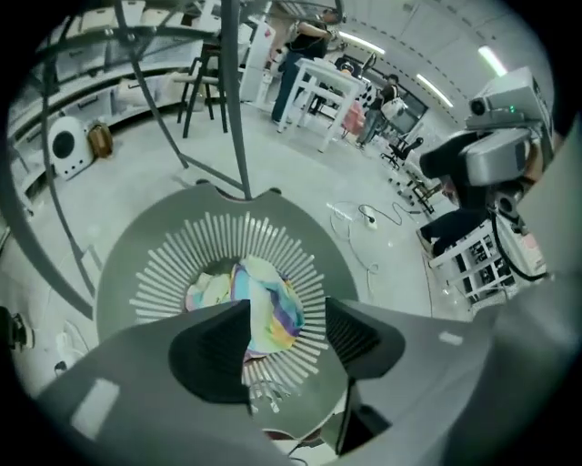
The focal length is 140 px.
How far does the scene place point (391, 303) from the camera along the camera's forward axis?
0.566m

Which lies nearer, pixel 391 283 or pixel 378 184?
pixel 391 283

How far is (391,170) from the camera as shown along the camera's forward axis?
237.6 cm

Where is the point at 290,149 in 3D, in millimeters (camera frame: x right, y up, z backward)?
(4, 725, -1092)

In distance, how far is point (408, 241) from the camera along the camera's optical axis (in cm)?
96.8

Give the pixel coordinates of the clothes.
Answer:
(263, 306)

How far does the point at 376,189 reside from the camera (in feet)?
4.241

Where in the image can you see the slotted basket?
(136, 251)

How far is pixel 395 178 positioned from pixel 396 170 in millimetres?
1119

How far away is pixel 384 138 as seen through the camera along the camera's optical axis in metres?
3.727

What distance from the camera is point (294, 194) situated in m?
0.754

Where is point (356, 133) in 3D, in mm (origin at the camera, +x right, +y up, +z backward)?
(1350, 2005, -2250)

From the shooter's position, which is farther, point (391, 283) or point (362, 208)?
point (362, 208)

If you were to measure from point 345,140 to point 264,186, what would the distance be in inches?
95.40

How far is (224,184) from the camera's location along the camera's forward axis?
635mm

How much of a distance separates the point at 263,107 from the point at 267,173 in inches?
86.20

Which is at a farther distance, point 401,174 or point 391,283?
point 401,174

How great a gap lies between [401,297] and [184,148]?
1.631 m

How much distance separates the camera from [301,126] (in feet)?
5.698
